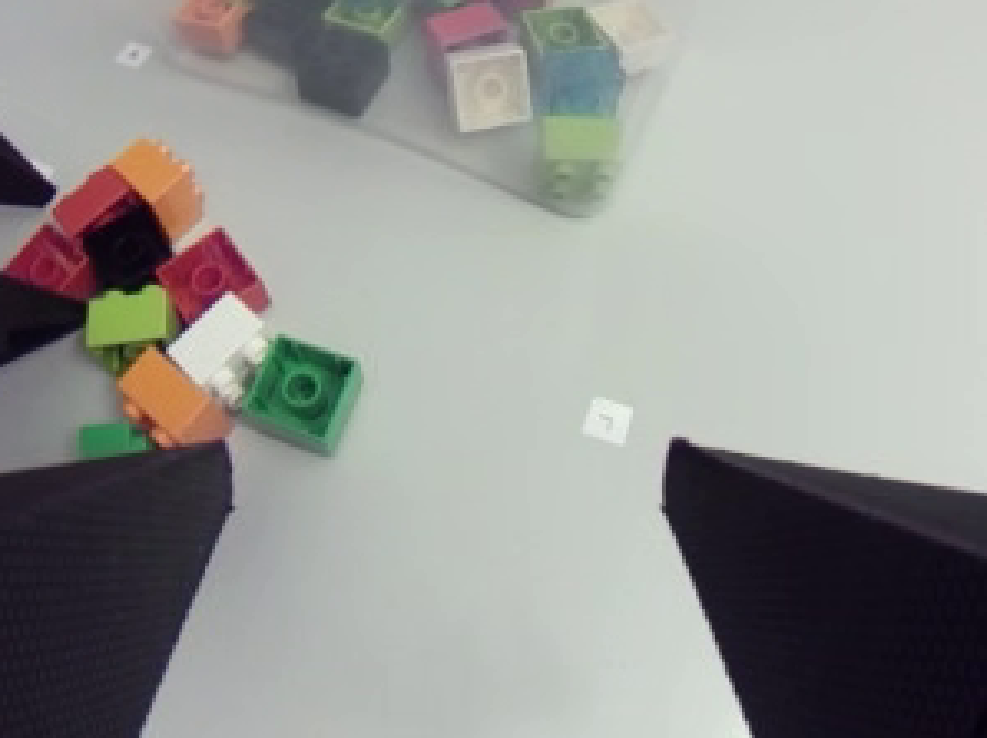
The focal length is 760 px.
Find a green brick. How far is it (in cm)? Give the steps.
Pixel: (299, 402)
Edge pixels: (256, 377), (350, 411)
Apparent span = sqrt((350 - 256)**2 + (411 - 377)**2) = 100 px
Real span ~ 3.5 cm
Depth = focal length * real span / apparent span = 760 * 3.5 / 100 = 26.6 cm
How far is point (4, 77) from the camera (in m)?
0.36
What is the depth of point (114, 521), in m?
0.07
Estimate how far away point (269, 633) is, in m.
0.23
